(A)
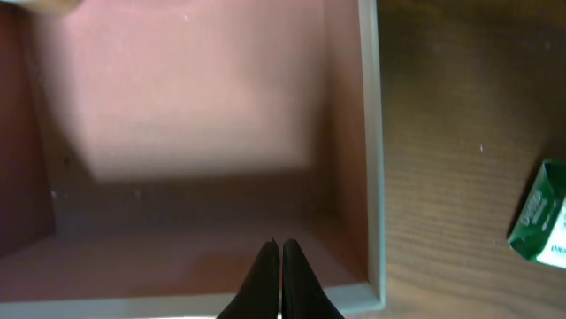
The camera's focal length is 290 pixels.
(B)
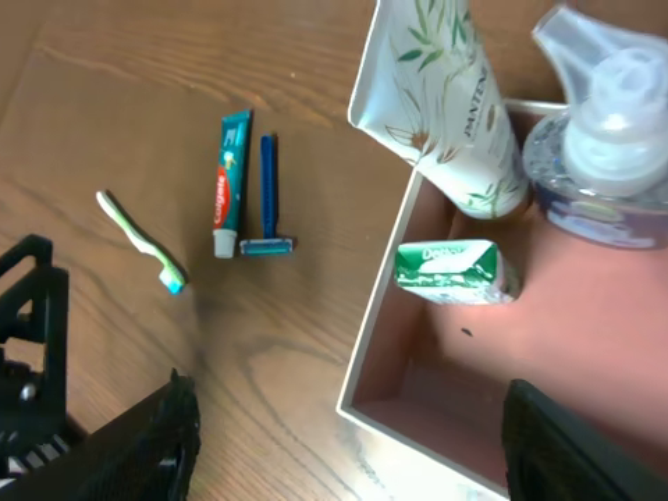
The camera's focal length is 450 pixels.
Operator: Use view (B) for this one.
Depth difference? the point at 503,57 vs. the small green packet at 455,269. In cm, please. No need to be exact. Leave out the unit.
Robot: 10
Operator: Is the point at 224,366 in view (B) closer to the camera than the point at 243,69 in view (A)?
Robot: No
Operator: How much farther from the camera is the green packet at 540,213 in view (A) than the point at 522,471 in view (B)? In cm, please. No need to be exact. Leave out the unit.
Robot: 7
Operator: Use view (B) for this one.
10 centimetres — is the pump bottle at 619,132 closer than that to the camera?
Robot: No
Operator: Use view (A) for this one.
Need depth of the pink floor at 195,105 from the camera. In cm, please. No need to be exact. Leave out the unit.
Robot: 17
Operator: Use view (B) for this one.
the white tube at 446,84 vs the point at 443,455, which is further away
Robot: point at 443,455
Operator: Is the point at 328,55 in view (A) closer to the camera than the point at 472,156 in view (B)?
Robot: Yes
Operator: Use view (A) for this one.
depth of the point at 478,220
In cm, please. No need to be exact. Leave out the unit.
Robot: 18
